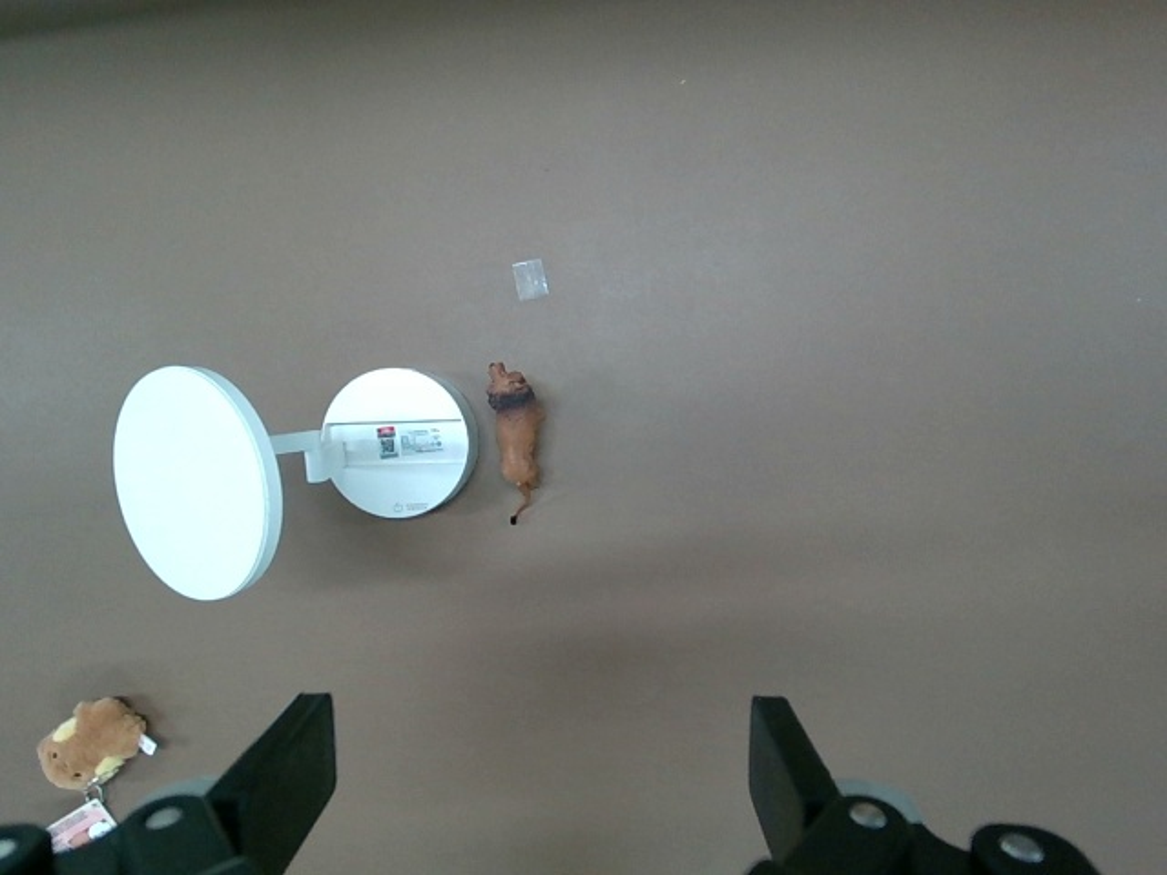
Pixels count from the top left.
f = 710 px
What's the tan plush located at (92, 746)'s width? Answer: Close to 0.057 m.
